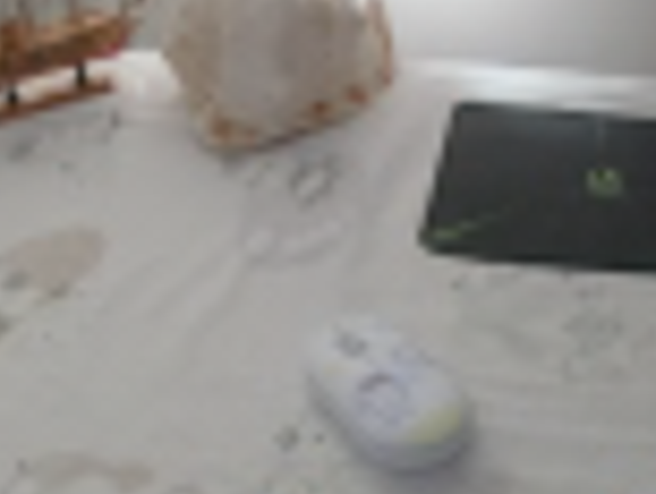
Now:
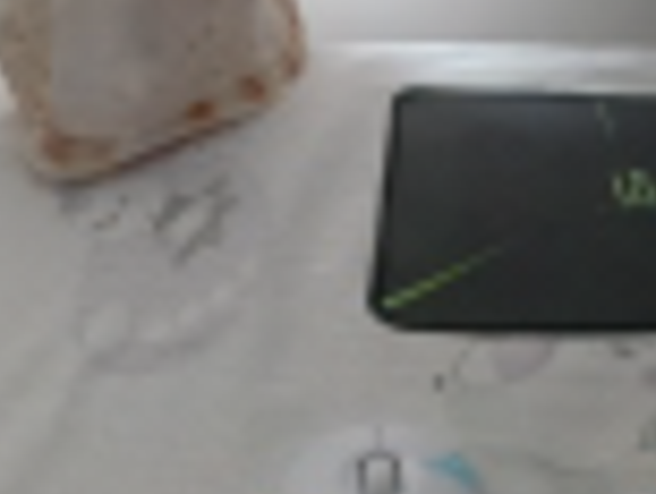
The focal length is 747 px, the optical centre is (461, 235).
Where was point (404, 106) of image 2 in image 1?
[461, 112]
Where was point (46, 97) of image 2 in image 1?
[215, 94]
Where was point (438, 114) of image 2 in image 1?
[482, 119]
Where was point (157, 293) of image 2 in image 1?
[291, 225]
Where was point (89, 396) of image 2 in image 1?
[249, 279]
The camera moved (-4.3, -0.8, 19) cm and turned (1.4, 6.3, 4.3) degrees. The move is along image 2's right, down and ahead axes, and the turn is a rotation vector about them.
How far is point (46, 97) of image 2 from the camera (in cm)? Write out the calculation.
In image 1: (215, 94)
Lens distortion: too large to triangulate
Depth by eye ≈ 34.7 cm
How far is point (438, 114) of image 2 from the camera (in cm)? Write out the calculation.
In image 1: (482, 119)
Lens distortion: small
Without the rotation = (482, 119) rotated by (-1.4, -6.3, -4.3) degrees = (392, 139)
Parallax in x = 392 − 438 = -46 px
Pixels from centre = 392 − 461 = -69 px
Depth = (focal length × move right − pixels from centre × move ahead) ÷ parallax = (747 × (-4.3) − (-69) × 19) ÷ (-46) = (-3212.1 − (-1311)) ÷ (-46) = -1901.1 ÷ (-46) = 41.3 cm
